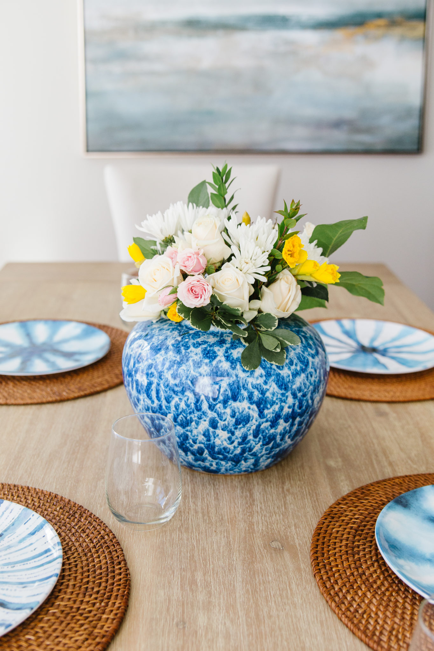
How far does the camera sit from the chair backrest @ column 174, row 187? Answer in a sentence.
From where the picture was taken, the chair backrest @ column 174, row 187 is about 244.4 cm away.
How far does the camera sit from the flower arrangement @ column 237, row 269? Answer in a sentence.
From where the picture was taken, the flower arrangement @ column 237, row 269 is about 106.3 cm away.
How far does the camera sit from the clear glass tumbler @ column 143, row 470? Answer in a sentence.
From where the picture was taken, the clear glass tumbler @ column 143, row 470 is about 101.4 cm away.
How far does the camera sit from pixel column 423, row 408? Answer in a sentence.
From where the picture was taken, pixel column 423, row 408 is about 135.7 cm away.
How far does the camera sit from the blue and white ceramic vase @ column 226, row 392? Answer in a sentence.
From where the picture was taken, the blue and white ceramic vase @ column 226, row 392 is about 109.2 cm away.
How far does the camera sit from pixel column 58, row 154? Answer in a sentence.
From where the picture was taken, pixel column 58, row 154 is about 331.3 cm away.
